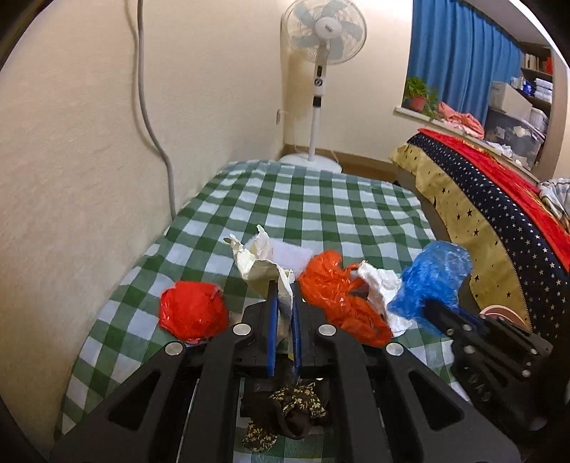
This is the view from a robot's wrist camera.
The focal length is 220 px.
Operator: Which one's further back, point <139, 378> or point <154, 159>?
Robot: Point <154, 159>
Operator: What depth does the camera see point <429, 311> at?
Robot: 135 mm
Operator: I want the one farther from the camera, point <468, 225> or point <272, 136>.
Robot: Point <272, 136>
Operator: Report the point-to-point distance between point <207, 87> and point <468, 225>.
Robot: 737 mm
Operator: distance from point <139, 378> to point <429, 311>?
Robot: 180 mm
